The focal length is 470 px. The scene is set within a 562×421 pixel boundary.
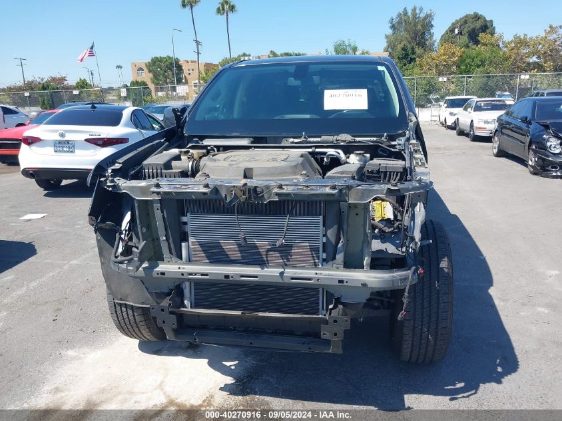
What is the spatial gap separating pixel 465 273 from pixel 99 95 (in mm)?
34800

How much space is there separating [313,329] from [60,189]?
8.26 metres

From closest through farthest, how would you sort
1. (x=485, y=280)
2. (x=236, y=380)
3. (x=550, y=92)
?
(x=236, y=380) → (x=485, y=280) → (x=550, y=92)

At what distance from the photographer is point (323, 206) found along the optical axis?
8.54 feet

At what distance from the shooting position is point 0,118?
1472cm

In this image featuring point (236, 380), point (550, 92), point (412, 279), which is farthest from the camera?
point (550, 92)

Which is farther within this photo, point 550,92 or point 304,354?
point 550,92

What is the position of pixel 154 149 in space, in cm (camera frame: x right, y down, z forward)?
(-101, -49, 376)

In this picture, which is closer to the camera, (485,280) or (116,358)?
(116,358)

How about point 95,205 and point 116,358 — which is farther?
point 116,358

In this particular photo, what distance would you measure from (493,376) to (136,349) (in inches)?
104

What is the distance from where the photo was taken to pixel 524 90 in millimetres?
27006

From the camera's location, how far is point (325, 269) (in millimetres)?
2584

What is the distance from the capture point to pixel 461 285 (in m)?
4.62

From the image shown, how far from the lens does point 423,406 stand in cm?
294

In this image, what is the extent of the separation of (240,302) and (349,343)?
4.01ft

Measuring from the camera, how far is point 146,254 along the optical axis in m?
2.82

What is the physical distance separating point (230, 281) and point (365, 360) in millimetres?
1363

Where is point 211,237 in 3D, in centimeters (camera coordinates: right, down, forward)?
(-41, 16, 277)

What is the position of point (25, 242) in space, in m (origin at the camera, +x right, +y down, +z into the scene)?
(-3.39, 0.42, 6.21)

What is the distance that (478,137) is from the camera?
16.7 metres

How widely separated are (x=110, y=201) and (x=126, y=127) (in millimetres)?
6075

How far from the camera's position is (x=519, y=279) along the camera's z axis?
4776mm
